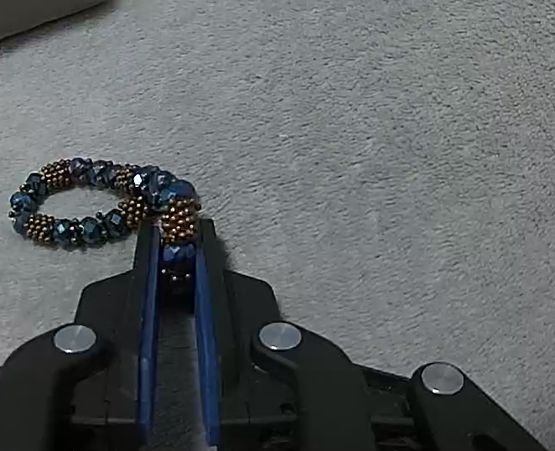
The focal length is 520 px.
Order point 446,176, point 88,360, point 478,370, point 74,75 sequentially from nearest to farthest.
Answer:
1. point 88,360
2. point 478,370
3. point 446,176
4. point 74,75

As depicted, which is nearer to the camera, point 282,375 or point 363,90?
point 282,375

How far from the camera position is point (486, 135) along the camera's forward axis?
117 millimetres

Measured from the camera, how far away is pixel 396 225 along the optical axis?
0.112m

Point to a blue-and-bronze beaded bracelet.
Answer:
(95, 203)

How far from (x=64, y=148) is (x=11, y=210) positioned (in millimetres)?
25

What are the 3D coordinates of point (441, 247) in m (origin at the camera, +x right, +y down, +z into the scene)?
(0.035, 0.006, 0.108)

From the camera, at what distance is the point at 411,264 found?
10.8 cm

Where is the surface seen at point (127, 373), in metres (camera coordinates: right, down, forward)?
(-0.021, 0.023, 0.074)

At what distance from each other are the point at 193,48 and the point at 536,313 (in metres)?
0.123

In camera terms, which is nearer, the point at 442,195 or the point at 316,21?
the point at 442,195

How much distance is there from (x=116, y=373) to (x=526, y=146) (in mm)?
101

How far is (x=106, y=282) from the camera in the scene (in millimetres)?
94

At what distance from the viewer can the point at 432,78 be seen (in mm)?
128

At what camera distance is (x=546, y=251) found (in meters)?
0.101

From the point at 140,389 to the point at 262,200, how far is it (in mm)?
61

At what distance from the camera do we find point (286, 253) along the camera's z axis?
4.52 inches

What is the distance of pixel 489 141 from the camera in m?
0.116
